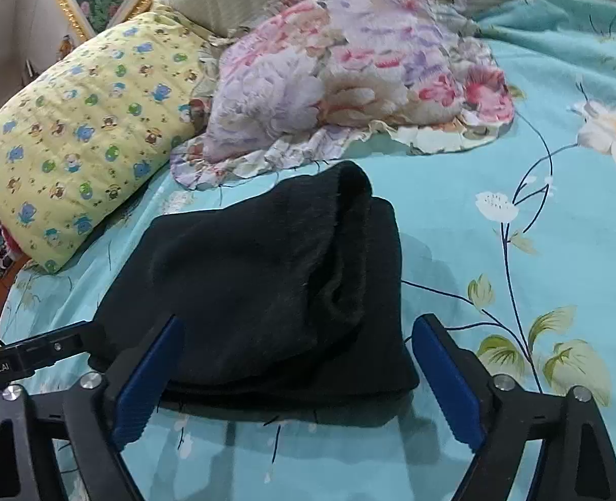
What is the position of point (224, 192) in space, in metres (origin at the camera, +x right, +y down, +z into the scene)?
(-0.107, -0.074, 0.387)

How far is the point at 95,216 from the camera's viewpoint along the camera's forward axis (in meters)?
0.429

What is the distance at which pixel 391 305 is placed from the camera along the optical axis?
14.4 cm

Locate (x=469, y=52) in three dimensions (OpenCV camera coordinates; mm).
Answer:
(186, -219, 268)

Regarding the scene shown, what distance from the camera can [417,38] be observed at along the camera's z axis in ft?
0.871

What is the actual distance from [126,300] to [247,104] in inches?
11.29

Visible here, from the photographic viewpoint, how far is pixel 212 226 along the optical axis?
7.62 inches

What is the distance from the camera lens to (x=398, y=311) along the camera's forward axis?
0.144m

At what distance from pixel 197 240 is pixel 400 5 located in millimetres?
340

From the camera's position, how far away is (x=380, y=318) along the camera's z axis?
140 millimetres

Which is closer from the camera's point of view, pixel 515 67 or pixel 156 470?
pixel 156 470

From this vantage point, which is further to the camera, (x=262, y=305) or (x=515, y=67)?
(x=515, y=67)

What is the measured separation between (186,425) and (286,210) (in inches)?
6.56

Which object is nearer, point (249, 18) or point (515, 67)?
point (515, 67)

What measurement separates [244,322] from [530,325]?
152 millimetres

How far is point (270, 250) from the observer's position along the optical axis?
16.6cm

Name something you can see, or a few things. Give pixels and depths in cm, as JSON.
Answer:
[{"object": "yellow pillow", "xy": [80, 140], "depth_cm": 39.5}]

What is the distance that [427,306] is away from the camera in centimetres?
17.7
